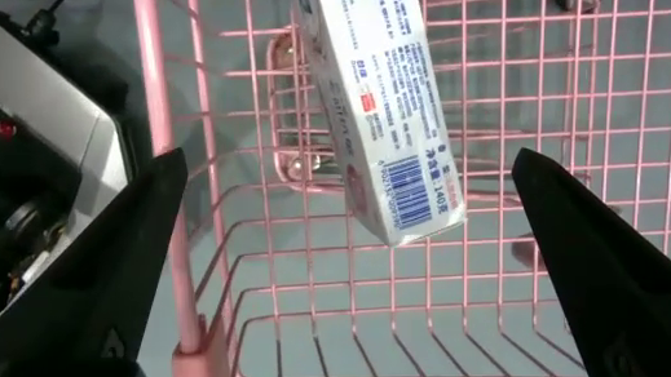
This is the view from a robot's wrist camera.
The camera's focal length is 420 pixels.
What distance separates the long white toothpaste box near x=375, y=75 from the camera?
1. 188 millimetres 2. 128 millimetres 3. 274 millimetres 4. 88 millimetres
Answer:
1
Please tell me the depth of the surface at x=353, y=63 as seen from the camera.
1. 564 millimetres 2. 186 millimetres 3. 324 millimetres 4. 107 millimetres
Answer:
2
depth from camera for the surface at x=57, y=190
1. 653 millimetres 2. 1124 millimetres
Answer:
1
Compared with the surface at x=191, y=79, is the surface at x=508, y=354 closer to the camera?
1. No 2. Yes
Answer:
1
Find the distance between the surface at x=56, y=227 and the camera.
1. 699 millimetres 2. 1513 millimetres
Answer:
1
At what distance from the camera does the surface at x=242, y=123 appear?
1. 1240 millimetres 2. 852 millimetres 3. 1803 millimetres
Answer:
2
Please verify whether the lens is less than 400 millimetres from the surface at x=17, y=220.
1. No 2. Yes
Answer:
1
